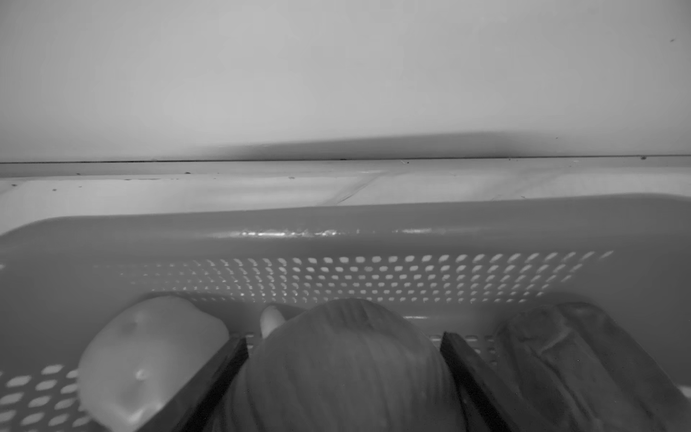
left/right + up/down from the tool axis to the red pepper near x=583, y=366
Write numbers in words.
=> right by eleven centimetres, down by two centimetres
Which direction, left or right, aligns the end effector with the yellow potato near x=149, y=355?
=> left
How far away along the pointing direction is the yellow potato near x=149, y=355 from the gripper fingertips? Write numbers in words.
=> two centimetres
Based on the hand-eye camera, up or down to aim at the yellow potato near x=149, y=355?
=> down
